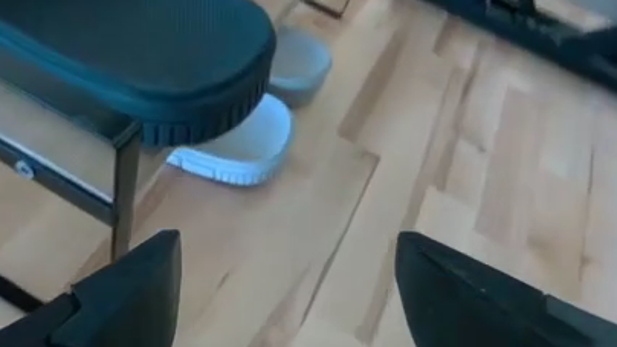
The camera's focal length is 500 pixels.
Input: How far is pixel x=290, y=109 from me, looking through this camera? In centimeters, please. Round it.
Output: About 42 centimeters.
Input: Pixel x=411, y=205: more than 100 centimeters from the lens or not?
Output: Nope.
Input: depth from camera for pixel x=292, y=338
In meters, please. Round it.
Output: About 0.30 meters.
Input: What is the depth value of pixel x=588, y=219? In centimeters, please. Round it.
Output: About 46 centimeters.
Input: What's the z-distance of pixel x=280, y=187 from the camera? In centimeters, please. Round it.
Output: About 37 centimeters.
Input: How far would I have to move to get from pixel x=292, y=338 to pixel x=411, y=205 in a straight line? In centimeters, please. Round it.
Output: About 15 centimeters.
